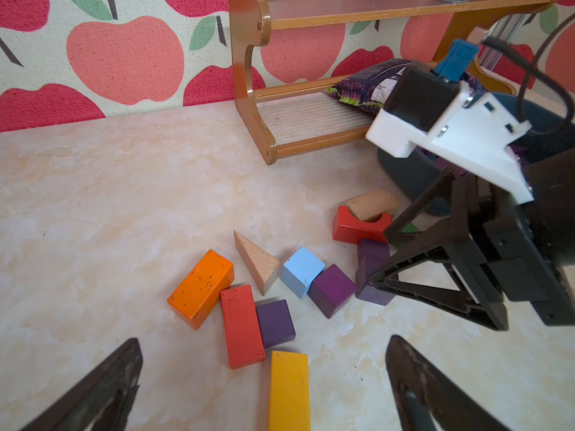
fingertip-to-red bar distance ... 12 cm
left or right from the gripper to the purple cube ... Right
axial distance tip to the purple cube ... 8 cm
